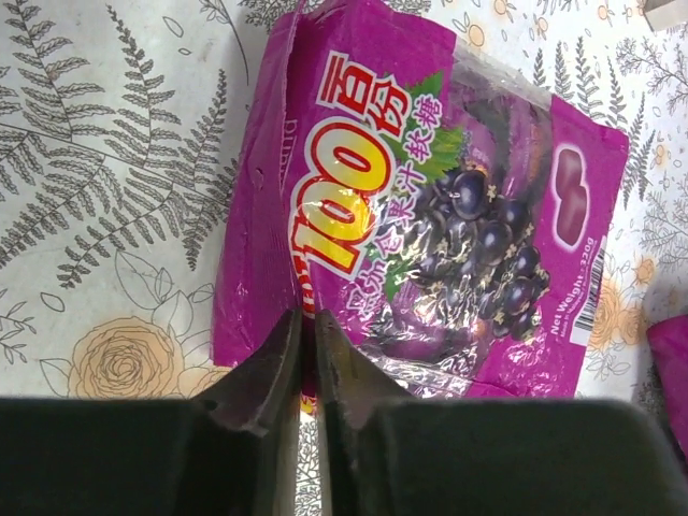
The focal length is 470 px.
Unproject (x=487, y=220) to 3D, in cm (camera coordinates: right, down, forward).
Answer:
(4.8, -1.2, 16.1)

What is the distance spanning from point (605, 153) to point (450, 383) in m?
0.113

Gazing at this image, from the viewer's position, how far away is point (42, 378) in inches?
6.02

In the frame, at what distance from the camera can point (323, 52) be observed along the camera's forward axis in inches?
5.39

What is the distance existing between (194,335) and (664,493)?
16.9 cm

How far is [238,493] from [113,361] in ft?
0.468

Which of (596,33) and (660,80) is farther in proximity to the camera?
(660,80)

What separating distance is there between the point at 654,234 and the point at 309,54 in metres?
0.308

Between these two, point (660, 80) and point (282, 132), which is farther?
point (660, 80)

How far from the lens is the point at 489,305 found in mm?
169

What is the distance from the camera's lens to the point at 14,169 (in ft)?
0.475

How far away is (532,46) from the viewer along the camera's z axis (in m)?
0.264

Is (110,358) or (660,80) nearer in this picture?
(110,358)

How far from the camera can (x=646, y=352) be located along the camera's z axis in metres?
0.346

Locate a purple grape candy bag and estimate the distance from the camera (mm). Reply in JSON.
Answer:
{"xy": [420, 215], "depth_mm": 150}

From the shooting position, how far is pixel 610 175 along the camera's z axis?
19.7 centimetres

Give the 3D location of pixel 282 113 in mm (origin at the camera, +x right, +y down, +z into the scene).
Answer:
(-18, -41, 133)

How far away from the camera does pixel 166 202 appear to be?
0.559 ft
